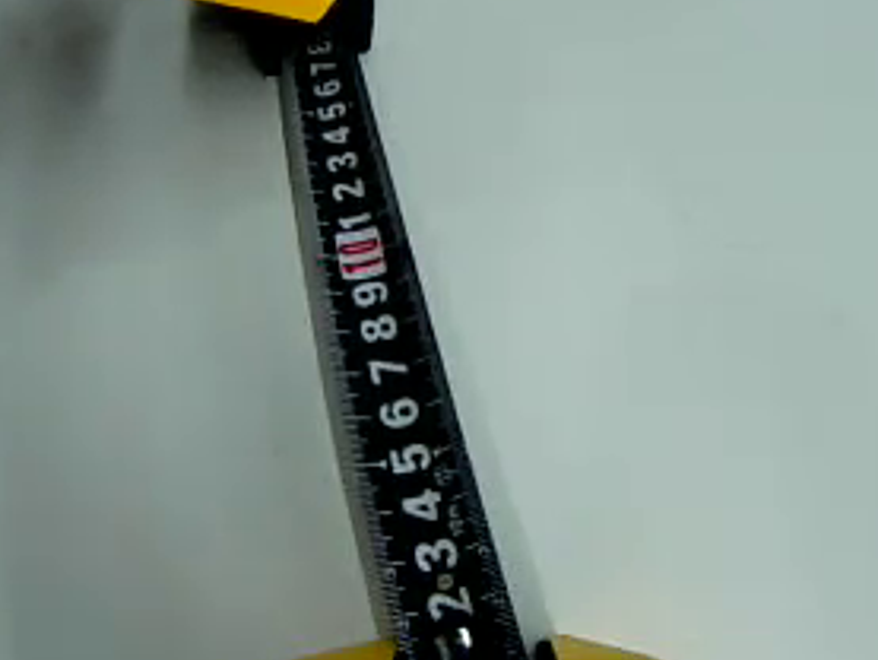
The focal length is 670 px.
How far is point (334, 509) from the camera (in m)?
0.14
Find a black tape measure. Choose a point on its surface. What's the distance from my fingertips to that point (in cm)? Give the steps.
Where the fingertips would meet: pixel (499, 634), depth ≈ 12.5 cm
Black tape measure: pixel (423, 528), depth ≈ 12.1 cm
Ahead = object depth - fingertip depth = 12.1 - 12.5 = -0.4 cm
Right of the fingertips ≈ -1.5 cm
Down from the fingertips ≈ -2.4 cm
Distance = √(ahead² + right² + down²) = √((-0.4)² + (-1.5)² + (-2.4)²) = 2.9 cm
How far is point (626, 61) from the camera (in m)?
0.20
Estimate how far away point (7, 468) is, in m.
0.14
